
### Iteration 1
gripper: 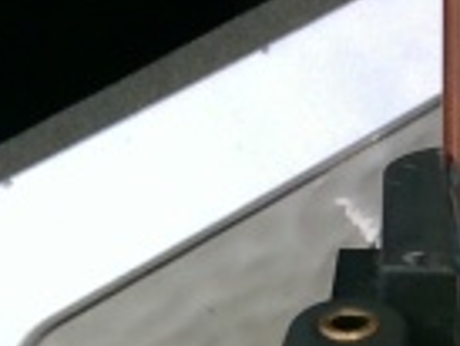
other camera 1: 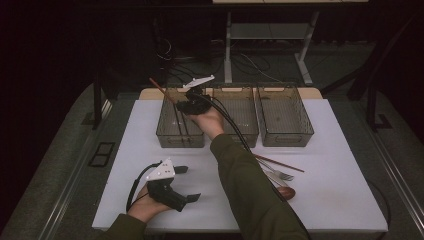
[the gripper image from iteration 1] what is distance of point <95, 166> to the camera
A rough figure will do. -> roughly 33 centimeters
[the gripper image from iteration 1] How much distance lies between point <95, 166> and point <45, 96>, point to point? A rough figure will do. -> roughly 105 centimeters

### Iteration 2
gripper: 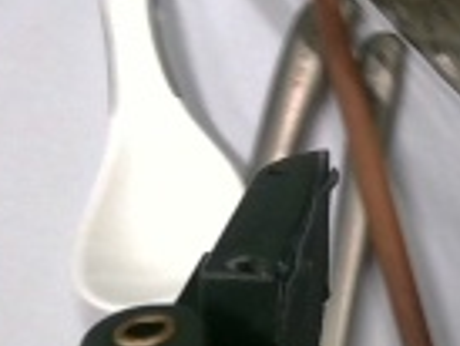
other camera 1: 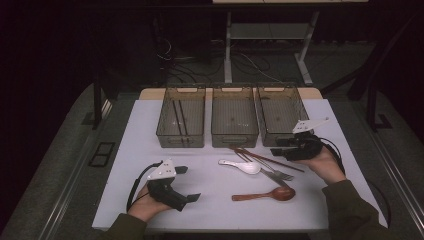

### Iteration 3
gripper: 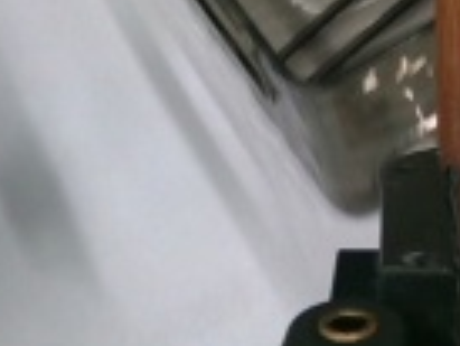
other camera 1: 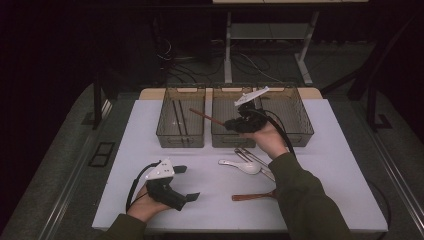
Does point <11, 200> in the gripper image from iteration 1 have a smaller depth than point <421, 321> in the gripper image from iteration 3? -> no
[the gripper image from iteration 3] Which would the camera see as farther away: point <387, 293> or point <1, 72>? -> point <1, 72>
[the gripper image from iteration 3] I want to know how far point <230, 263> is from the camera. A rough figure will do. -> roughly 25 centimeters
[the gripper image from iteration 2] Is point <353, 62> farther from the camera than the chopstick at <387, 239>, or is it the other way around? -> point <353, 62>
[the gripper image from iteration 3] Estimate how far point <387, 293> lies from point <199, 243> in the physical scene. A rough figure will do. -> roughly 19 centimeters
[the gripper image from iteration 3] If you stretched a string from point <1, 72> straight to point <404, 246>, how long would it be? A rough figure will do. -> roughly 28 centimeters
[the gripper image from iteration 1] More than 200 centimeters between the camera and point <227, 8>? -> no
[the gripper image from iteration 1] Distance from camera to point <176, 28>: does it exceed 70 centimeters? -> yes
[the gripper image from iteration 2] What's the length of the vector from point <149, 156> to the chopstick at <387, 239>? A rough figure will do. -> roughly 7 centimeters
